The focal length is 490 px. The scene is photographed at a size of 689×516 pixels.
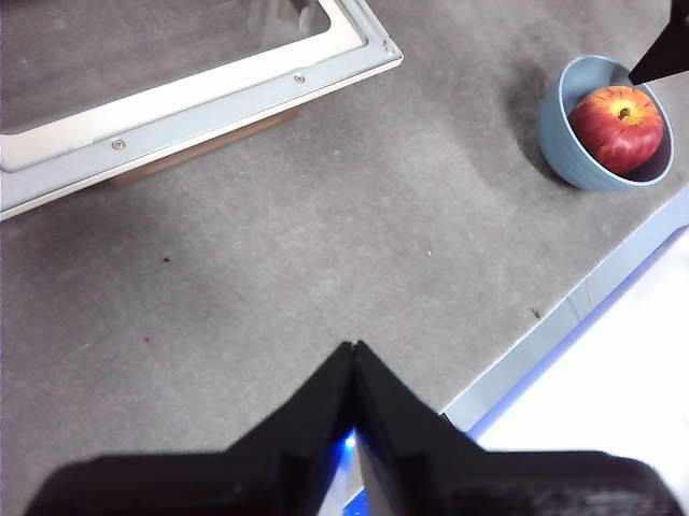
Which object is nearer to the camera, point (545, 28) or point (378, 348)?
point (378, 348)

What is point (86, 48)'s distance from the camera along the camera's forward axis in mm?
327

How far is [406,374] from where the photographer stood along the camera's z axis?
0.333 meters

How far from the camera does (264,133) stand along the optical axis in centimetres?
35.2

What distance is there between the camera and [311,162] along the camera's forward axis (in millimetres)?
359

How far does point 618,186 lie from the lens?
1.289 ft

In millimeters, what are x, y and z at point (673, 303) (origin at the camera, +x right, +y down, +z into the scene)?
(288, 40, 441)

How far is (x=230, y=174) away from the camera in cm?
33.5

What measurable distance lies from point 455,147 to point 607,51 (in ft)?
0.806

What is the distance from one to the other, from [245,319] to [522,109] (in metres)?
0.317

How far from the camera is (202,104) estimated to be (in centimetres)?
29.4

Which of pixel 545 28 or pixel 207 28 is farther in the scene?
pixel 545 28

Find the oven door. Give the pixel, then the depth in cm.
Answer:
(214, 91), 29.9 cm

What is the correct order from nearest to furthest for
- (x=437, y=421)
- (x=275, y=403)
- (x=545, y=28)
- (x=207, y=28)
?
1. (x=437, y=421)
2. (x=275, y=403)
3. (x=207, y=28)
4. (x=545, y=28)

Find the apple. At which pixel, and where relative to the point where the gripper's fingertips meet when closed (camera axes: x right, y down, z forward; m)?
[615, 128], offset (0.210, -0.135, 0.273)

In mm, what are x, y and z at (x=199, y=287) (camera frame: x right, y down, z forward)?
(-95, 18, 305)

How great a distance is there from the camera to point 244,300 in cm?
31.2

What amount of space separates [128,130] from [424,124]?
0.755 feet

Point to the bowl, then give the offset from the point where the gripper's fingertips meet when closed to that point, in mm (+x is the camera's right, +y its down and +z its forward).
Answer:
(564, 151), offset (171, -117, 275)

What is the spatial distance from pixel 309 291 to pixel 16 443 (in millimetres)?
178
